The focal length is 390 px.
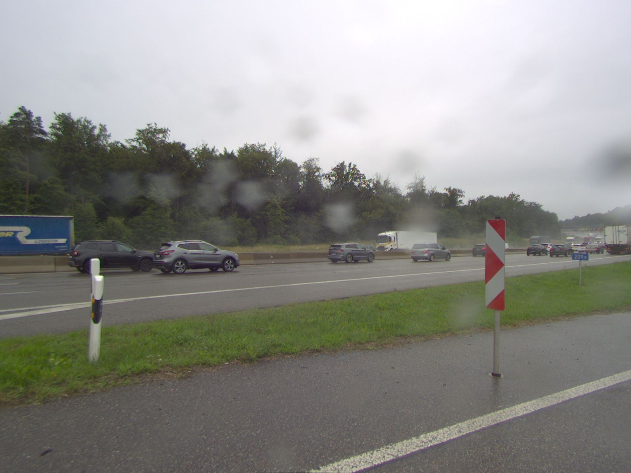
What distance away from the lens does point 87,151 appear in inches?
3088

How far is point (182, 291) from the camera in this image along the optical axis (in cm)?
956

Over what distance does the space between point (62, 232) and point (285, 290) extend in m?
32.6

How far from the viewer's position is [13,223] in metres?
31.5

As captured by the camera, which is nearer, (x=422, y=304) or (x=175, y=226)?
(x=422, y=304)

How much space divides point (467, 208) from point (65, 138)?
85.5 metres

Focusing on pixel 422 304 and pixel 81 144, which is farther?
pixel 81 144

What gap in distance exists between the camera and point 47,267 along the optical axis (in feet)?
67.1

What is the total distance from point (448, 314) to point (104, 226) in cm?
6866

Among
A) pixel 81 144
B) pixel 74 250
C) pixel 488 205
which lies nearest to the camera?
pixel 488 205

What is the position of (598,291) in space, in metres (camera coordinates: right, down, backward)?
(8.77, 1.63, -12.26)

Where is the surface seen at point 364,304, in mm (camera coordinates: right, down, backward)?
(1008, 1354, -8049)

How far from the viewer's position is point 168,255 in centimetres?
1797

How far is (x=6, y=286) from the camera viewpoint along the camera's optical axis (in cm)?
1135

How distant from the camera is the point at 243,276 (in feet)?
49.1

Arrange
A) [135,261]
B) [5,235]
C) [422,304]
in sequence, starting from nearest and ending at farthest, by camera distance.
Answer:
[422,304]
[135,261]
[5,235]

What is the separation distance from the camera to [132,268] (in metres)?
20.5

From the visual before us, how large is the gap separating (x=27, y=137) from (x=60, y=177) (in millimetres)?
10395

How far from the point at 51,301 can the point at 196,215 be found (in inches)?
2890

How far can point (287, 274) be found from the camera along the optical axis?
14766 mm

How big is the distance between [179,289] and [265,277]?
160 inches

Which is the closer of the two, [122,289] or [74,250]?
[122,289]

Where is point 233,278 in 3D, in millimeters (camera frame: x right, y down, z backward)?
(-2817, 1405, -13285)
